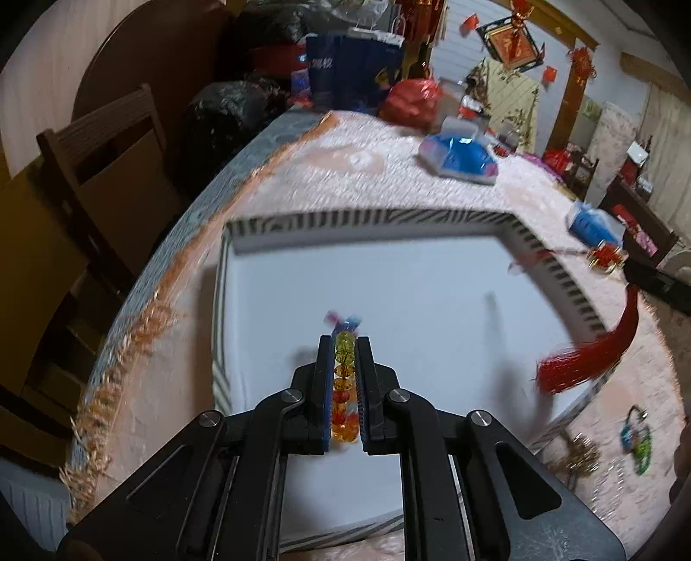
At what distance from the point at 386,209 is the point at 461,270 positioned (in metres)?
0.094

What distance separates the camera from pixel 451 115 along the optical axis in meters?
0.552

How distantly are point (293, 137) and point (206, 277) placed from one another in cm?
40.1

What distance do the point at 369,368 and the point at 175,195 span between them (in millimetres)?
791

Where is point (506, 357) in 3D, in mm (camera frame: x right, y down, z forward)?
(135, 61, 181)

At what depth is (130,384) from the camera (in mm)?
136

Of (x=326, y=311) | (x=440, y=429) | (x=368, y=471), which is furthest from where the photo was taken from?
(x=326, y=311)

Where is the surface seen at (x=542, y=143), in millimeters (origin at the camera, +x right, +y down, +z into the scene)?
(2482, -1725, 2251)

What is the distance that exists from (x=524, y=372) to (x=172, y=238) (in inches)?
14.34

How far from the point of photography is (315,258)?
232 millimetres

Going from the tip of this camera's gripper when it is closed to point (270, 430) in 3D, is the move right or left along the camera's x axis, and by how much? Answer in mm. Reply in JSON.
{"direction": "left", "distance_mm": 19}

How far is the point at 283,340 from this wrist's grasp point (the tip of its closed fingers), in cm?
6.1

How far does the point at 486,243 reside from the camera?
0.279m

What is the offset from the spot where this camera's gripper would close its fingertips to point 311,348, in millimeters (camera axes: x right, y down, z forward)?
(-20, 10, 45)

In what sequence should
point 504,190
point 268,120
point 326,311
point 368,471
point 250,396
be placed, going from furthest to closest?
point 268,120 → point 504,190 → point 326,311 → point 250,396 → point 368,471

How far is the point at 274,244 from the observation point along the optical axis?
0.758ft

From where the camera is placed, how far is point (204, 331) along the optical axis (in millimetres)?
176

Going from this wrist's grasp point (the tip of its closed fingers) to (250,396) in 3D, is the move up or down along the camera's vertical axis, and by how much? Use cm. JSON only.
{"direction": "down", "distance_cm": 3.6}

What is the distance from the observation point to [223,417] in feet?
0.215

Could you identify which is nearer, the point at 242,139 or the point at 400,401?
the point at 400,401

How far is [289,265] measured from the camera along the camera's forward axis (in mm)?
223

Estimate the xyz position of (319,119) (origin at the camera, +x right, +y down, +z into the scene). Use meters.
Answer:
(-0.058, -0.423, 0.596)

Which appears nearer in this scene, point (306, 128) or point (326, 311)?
point (326, 311)

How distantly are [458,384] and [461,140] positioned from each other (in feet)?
1.366

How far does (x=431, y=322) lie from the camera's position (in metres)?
0.199

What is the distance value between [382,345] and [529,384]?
130 millimetres
